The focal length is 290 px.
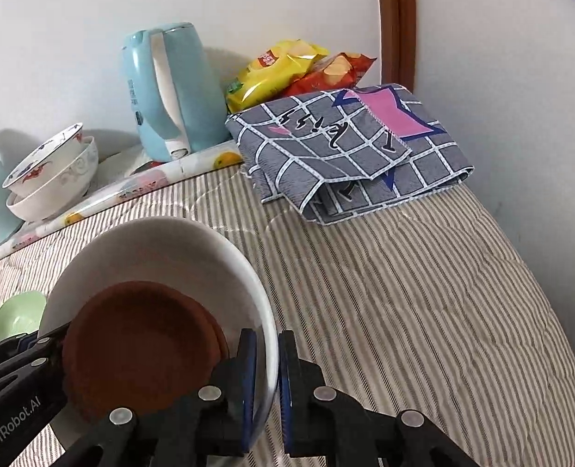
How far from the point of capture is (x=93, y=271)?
0.393ft

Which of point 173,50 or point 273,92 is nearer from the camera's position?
point 173,50

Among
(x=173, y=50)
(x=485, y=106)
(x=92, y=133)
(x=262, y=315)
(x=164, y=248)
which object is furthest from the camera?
(x=92, y=133)

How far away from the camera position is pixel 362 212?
0.30m

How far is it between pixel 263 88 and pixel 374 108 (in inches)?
6.75

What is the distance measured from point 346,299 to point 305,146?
17.3 cm

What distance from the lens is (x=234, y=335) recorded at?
12.0 cm

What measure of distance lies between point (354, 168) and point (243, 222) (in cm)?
13.5

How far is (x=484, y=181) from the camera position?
410mm

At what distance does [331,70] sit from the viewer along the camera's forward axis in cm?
35.5

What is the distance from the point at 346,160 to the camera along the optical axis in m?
0.31

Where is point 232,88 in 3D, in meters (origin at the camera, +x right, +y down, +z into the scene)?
(-0.083, -0.235, 0.409)

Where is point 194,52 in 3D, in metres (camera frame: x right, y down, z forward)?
(-0.120, -0.254, 0.320)

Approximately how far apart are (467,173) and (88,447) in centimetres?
39.5

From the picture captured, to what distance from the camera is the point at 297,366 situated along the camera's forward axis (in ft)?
0.28

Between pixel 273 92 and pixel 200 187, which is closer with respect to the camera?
pixel 200 187

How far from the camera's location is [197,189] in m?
0.35

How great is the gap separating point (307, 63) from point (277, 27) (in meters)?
0.14

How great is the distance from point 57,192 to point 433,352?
49.6cm

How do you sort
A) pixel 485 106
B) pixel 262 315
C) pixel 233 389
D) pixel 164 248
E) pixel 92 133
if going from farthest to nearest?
pixel 92 133, pixel 485 106, pixel 164 248, pixel 262 315, pixel 233 389

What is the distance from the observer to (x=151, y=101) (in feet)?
0.89

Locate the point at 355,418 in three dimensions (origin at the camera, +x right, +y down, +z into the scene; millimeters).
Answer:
(19, 48, 63)

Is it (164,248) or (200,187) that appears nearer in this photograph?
(164,248)
